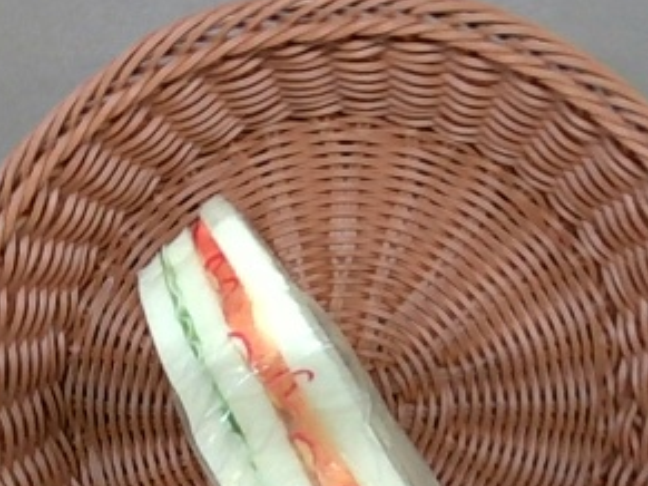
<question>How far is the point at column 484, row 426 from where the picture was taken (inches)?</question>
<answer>13.3 inches</answer>
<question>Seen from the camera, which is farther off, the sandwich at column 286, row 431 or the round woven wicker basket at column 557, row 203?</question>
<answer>The round woven wicker basket</answer>
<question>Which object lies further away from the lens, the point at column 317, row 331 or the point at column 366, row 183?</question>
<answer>The point at column 366, row 183</answer>
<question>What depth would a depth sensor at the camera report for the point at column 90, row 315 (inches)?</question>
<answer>13.2 inches</answer>
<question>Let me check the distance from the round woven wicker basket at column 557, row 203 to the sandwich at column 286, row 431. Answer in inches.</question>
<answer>5.9 inches</answer>
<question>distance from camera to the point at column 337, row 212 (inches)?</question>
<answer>13.1 inches</answer>
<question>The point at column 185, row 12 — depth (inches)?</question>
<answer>13.6 inches</answer>
